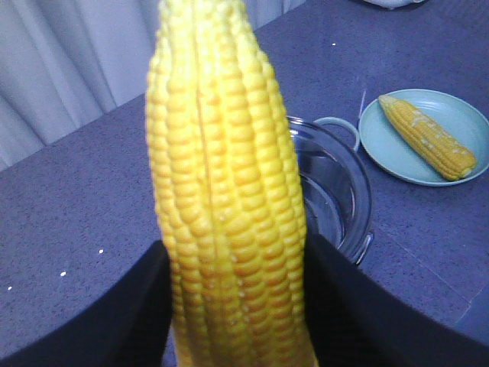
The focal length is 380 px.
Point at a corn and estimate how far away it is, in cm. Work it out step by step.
Position in the image: (433, 143)
Opposite edges: (382, 95), (468, 174)
Apparent size = √((468 - 382)² + (174 - 95)²) = 117 px
Actual size ≈ 18.3 cm
Distance from the camera = focal length · actual size / apparent size = 380 · 18.3 / 117 = 59.4 cm
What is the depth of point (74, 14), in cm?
59.6
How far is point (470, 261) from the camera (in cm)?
46.3
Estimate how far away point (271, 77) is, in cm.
10.4
